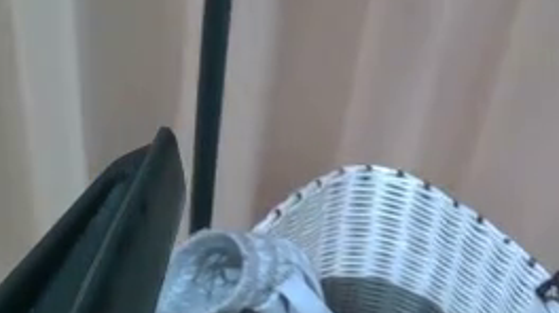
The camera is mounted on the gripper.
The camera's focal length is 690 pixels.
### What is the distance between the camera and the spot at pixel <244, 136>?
83.2cm.

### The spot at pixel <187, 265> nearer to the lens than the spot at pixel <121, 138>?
Yep.

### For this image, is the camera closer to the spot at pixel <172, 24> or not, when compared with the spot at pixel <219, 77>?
Nope.

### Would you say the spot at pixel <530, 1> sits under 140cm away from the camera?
Yep.

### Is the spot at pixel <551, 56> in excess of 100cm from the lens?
Nope.

